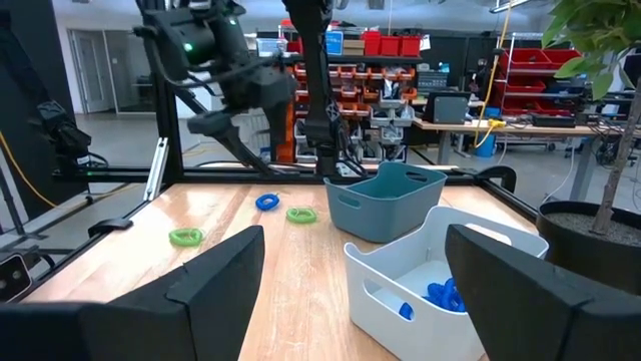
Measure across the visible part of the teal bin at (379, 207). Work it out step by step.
Physical size: about 19.1 cm
Edges: (332, 217), (442, 187)
Size in pixels = sqrt((442 - 332)^2 + (217 - 187)^2) = 114 px
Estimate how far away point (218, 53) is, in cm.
42.0
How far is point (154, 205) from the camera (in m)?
0.623
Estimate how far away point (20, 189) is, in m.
2.261
